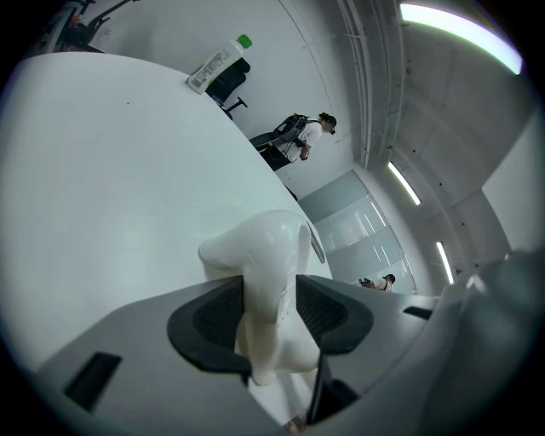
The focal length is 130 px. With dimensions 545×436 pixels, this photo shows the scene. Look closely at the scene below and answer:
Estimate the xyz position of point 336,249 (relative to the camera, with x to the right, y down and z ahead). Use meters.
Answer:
(2.048, 1.049, 3.717)

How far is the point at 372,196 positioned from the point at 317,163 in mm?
2087

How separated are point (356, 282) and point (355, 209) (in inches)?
89.35

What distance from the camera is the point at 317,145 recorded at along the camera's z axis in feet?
9.740

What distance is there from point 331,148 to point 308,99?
5.440ft

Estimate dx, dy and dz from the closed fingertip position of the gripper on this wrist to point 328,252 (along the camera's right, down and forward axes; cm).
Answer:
(180.3, 112.4, 372.0)

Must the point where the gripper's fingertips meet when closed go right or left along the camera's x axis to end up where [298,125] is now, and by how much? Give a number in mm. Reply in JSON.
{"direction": "right", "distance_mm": 308}

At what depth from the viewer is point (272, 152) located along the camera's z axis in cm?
152.3

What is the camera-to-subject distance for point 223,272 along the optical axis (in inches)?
4.31

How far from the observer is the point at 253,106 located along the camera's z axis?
1.822 m

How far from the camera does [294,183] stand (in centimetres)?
407.0

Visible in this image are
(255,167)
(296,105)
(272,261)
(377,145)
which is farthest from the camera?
(377,145)

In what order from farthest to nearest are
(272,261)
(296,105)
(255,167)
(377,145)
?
(377,145)
(296,105)
(255,167)
(272,261)

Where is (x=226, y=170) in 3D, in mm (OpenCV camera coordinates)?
(-75, -76, 202)

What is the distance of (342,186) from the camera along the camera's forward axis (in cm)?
404.1

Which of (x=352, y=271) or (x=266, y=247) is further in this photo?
(x=352, y=271)

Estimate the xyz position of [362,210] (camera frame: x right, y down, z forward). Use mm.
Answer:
(2852, -162, 3548)

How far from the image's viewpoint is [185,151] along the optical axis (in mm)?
134

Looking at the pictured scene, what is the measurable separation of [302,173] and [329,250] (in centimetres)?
259.6

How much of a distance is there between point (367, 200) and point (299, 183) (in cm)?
229.7

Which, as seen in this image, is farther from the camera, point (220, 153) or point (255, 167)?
point (255, 167)

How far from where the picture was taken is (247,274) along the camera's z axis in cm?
7.4

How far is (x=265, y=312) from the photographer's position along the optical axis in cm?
7.3

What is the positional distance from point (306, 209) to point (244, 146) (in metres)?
4.419

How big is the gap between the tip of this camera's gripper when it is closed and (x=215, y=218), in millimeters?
90

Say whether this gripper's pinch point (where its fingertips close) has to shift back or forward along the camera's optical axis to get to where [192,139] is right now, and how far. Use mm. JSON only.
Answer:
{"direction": "forward", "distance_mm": 46}

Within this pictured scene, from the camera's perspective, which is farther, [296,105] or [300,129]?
[296,105]
